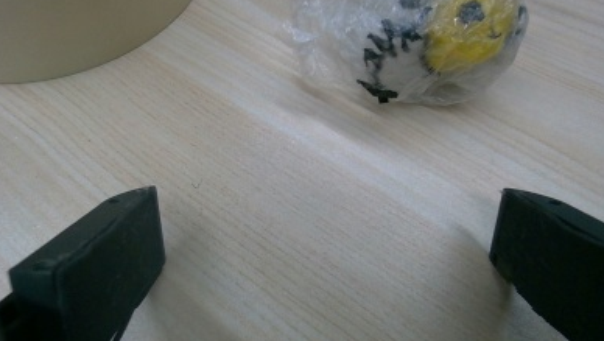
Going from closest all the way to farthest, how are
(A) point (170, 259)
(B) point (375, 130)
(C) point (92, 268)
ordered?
(C) point (92, 268) < (A) point (170, 259) < (B) point (375, 130)

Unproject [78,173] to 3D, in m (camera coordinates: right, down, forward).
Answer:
(-0.074, 0.001, 0.109)

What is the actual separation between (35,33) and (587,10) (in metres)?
0.218

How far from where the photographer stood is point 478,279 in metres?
0.097

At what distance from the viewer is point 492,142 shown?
118 millimetres

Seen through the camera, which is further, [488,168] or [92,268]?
[488,168]

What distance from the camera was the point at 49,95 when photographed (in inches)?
4.88

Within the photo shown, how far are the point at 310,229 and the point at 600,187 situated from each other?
0.312 ft

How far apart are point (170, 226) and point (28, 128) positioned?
0.067 metres

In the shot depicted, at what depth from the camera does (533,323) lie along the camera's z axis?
9.2 centimetres

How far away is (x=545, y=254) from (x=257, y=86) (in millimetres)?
101

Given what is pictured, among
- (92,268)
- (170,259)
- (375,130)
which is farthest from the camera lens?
(375,130)

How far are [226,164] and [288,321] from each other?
0.053 m

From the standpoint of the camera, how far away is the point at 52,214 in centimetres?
10.3

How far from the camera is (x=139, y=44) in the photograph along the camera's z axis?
135mm

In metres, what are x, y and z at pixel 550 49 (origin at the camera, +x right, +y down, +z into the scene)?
(0.100, -0.049, 0.139)

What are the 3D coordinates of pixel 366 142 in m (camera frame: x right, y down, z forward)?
(0.022, -0.010, 0.117)

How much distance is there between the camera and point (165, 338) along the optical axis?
0.088m

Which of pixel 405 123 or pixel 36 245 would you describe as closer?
pixel 36 245

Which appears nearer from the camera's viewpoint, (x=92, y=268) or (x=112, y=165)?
(x=92, y=268)

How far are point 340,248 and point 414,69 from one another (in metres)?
0.059

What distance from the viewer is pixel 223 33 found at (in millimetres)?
140

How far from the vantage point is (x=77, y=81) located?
12.7 cm
